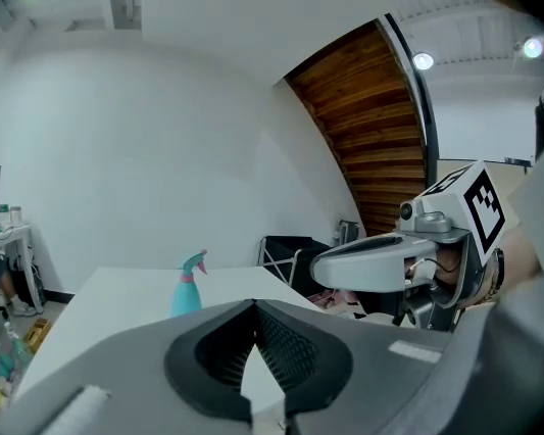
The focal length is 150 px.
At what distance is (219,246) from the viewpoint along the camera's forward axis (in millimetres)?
1370

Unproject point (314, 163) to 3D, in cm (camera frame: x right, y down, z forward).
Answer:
(58.0, -71.9, 200.1)

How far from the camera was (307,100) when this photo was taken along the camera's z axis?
69.92 inches

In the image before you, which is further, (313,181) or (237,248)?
(313,181)

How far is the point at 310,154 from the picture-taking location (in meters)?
1.941

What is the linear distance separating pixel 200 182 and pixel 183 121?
1.817 ft

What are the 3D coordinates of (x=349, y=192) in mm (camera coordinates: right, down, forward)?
(1377, -449, 2608)

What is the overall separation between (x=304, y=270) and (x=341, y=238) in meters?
1.296

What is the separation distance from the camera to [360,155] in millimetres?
2035

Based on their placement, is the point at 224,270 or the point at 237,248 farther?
the point at 237,248

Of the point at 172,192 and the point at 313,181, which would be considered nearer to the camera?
the point at 172,192

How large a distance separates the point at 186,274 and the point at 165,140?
1215 mm

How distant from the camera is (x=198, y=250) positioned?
1.256 metres

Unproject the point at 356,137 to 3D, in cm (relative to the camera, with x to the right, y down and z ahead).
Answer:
(114.8, -107.5, 184.2)

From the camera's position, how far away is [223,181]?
132.4 centimetres

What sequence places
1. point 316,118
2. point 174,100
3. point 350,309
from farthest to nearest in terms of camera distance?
1. point 316,118
2. point 350,309
3. point 174,100

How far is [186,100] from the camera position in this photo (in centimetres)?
102.4

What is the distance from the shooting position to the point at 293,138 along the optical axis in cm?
174.8

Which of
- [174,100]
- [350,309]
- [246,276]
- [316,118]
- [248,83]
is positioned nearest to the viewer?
[246,276]

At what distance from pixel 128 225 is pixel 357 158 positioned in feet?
9.212

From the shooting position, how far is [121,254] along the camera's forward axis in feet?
2.877

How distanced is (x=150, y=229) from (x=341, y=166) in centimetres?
263.1

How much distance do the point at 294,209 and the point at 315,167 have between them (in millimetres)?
675
